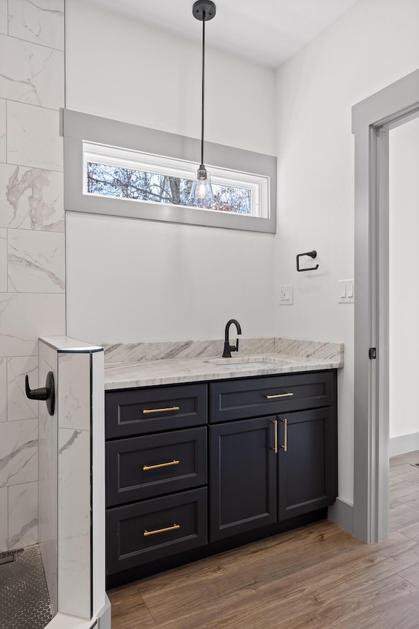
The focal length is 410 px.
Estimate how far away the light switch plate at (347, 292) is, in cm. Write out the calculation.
Opposite edges: (346, 279), (346, 303)
Real size ≈ 12.5 cm
Size in pixels = 303 - 279 = 24 px
Distance = focal length * real size / size in pixels = 410 * 12.5 / 24 = 213.5 cm
